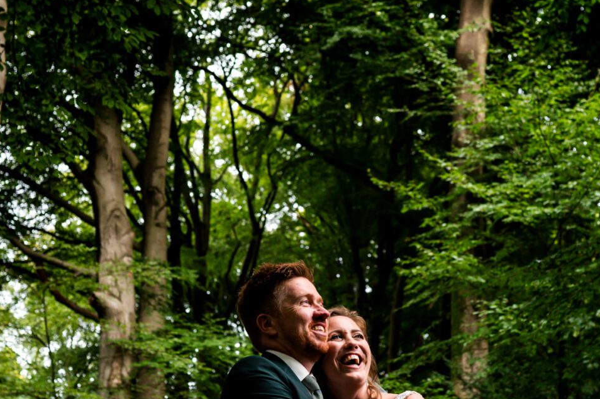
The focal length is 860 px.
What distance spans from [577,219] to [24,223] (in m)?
9.71

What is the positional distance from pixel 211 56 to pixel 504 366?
29.8 feet

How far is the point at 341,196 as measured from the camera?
1785cm

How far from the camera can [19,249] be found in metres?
13.0

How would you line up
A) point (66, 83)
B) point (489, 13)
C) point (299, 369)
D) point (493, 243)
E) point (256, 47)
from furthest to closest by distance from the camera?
point (256, 47) → point (489, 13) → point (493, 243) → point (66, 83) → point (299, 369)

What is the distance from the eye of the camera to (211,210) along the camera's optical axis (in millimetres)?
20813

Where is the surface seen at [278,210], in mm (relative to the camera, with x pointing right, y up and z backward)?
(-499, -273, -20430)

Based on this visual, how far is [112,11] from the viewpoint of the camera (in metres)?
6.09

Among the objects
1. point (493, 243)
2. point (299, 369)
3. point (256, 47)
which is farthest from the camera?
point (256, 47)

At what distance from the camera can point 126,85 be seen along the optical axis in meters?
7.51

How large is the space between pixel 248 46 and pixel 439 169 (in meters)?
5.02

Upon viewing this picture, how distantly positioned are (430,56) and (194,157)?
395 inches

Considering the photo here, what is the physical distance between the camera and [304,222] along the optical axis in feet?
66.6

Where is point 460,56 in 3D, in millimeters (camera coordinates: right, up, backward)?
(2459, 2190, -13135)

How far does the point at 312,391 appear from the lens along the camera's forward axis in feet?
9.61

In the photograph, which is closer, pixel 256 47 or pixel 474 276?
pixel 474 276

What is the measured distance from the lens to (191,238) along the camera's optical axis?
761 inches

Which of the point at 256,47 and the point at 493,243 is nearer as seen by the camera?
the point at 493,243

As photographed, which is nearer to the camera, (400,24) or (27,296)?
(400,24)

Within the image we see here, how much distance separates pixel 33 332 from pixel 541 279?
1393 cm

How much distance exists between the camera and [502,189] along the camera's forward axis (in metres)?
9.75

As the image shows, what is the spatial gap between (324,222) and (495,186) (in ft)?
31.5

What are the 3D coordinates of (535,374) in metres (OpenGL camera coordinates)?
(2.52, -1.88, -9.02)
